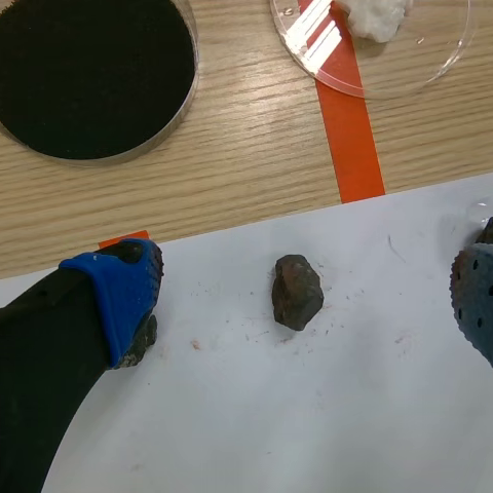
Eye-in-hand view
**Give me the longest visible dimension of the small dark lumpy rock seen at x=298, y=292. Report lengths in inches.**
1.2 in

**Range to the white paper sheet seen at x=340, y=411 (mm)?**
172 mm

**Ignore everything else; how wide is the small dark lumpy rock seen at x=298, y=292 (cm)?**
2.1 cm

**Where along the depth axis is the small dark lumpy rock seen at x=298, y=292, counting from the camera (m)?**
0.150 m

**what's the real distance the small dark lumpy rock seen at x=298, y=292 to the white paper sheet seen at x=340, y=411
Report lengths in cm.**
6.1 cm

